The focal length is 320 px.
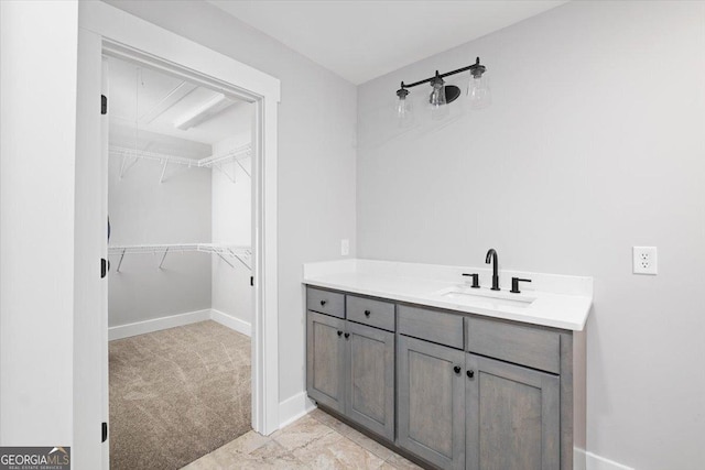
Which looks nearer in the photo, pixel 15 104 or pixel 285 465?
pixel 15 104

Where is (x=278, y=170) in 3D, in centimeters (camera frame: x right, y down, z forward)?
(-48, -42, 206)

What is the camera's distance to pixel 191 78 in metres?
1.69

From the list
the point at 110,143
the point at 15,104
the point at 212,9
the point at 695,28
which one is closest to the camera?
the point at 15,104

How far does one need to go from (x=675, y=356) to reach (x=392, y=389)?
51.6 inches

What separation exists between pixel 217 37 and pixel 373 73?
1170 mm

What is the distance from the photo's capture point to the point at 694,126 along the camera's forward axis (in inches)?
55.4

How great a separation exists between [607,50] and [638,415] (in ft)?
5.88

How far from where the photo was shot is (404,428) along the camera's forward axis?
66.6 inches

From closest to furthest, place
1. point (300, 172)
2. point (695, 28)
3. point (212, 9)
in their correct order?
1. point (695, 28)
2. point (212, 9)
3. point (300, 172)

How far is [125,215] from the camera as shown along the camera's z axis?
145 inches

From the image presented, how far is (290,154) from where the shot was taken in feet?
7.05

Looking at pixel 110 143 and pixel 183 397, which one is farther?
pixel 110 143

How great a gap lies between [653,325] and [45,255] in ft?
7.57

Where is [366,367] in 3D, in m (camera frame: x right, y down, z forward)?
(0.08, 0.77, 1.87)

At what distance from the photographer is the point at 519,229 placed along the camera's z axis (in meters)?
1.88

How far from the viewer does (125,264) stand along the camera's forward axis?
3.72 m

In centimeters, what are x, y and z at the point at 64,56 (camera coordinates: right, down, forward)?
(-73, -45, 81)

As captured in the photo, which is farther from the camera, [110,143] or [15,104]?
[110,143]

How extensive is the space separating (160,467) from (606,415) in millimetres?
2304

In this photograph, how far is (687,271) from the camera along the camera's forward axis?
142cm

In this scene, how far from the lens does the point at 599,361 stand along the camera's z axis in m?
1.62

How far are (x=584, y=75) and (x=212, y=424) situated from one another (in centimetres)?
298
